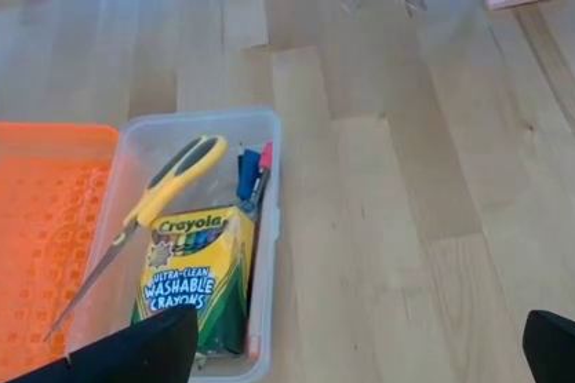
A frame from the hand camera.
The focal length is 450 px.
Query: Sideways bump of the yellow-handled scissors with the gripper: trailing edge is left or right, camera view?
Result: right
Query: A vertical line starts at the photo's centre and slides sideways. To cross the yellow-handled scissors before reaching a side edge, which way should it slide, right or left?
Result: left
